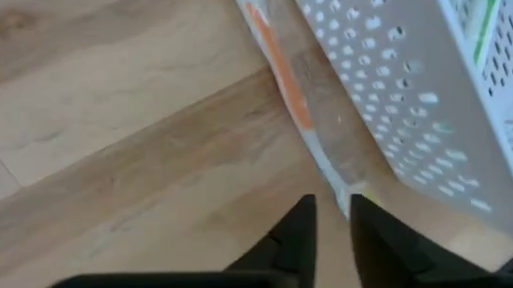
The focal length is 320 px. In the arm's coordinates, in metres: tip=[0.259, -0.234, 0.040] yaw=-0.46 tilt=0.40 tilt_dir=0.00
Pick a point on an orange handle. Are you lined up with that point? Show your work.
Orange handle: at (280, 64)
Spot straight below the gripper: (285, 171)
Offset right in the image ~ -0.001 m
Offset up in the image ~ 0.052 m
Image right, in the arm's axes = (cos(yaw), sin(yaw)) = (cos(-0.46), sin(-0.46)) = (0.896, -0.444)
Image up, in the arm's axes = (-sin(yaw), cos(yaw)) = (0.444, 0.896)
Move = offset right * image right + offset up * image up = -0.001 * (0.896, -0.444) + 0.052 * (0.444, 0.896) = (0.022, 0.047) m
New position = tip + move = (0.259, -0.234) + (0.022, 0.047) = (0.281, -0.187) m
Distance to move = sqrt(0.022**2 + 0.047**2) = 0.052 m
Lined up (within 0.02 m)? 0.052 >= 0.02, so no
